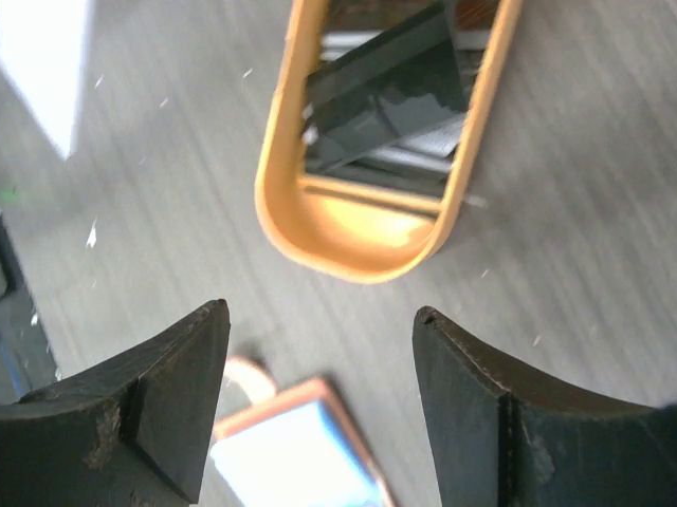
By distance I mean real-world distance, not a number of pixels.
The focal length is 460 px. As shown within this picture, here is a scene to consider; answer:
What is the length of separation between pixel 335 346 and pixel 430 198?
111 mm

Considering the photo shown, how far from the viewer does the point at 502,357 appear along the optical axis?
99 millimetres

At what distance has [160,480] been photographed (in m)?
0.088

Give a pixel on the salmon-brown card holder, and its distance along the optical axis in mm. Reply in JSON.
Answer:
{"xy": [297, 453], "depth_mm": 293}

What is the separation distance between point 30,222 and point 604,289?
0.438 meters

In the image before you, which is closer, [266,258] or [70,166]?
[266,258]

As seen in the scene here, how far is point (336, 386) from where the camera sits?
28.5 centimetres

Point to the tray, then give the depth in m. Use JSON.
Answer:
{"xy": [366, 254], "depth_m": 0.260}

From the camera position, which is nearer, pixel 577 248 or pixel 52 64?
pixel 577 248

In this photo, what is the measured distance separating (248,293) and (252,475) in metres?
0.127

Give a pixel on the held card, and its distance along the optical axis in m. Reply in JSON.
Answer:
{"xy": [38, 63], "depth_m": 0.373}

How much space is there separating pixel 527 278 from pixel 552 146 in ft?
0.218

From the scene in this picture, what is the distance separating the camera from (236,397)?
31.7 centimetres

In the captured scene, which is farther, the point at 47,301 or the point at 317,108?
the point at 47,301

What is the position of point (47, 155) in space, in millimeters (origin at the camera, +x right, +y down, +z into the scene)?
(-246, -83, 378)

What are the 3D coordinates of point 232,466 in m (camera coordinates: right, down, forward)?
(-0.075, 0.150, 0.316)

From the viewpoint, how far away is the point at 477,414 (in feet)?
0.288

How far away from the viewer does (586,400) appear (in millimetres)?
72

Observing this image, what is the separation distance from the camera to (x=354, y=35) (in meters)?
0.232

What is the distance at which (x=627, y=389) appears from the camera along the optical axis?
0.221m
